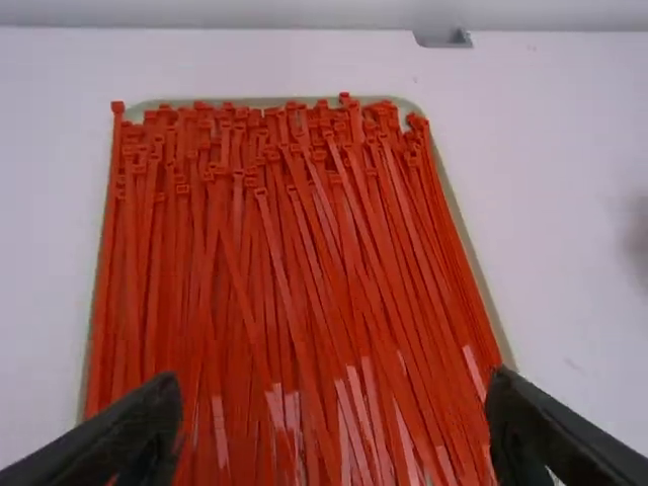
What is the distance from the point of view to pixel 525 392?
0.08 meters

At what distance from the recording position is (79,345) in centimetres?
23.4

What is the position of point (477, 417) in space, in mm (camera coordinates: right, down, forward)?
(88, 104, 239)

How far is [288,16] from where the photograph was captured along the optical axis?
42.6cm

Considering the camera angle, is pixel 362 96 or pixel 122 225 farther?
pixel 362 96

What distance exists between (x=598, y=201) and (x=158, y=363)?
0.38 m

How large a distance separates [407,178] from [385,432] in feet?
0.62

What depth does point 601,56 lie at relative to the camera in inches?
18.31

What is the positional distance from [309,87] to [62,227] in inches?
9.43

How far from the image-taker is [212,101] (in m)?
0.34

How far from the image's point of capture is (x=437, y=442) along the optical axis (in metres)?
0.23

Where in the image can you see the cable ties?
[282,284]

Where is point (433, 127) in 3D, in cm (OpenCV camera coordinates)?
(9.5, -11.3, 37.1)

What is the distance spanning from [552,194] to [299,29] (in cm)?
30.9

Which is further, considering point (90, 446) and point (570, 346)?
point (570, 346)

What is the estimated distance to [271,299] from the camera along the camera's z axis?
0.26m

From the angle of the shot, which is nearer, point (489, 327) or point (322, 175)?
point (489, 327)

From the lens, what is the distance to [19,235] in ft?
0.87

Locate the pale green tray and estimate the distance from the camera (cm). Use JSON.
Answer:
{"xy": [464, 238], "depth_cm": 30.4}
